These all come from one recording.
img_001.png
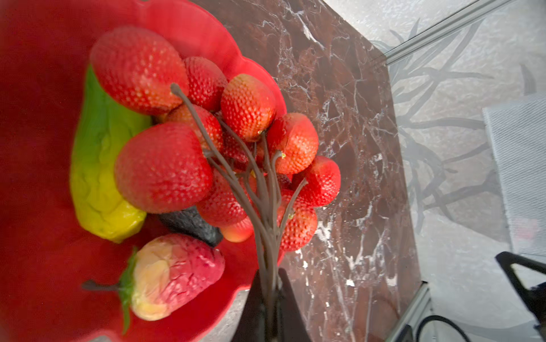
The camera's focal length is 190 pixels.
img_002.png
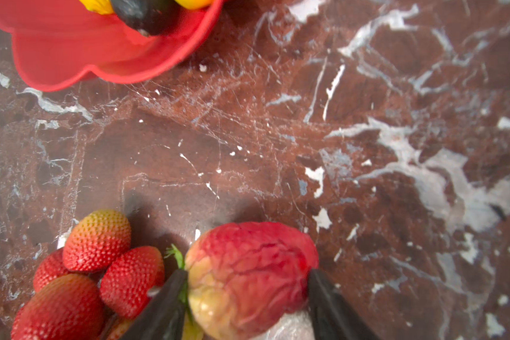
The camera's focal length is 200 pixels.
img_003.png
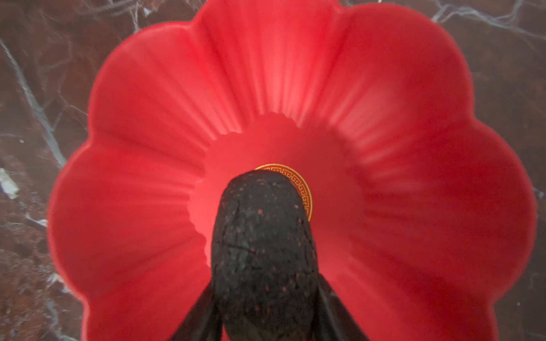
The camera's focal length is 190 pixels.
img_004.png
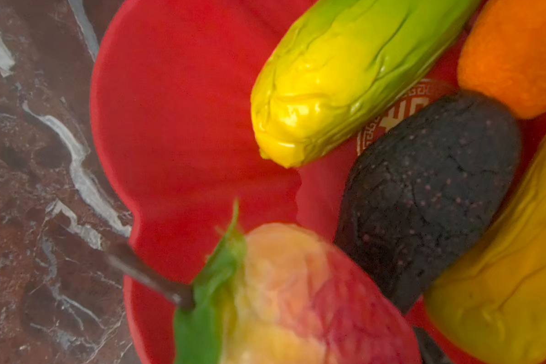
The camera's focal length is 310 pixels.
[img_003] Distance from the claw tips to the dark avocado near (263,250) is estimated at 3.3 centimetres.
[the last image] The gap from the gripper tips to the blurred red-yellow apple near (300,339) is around 4.1 centimetres.
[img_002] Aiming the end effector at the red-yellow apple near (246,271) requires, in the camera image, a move up.
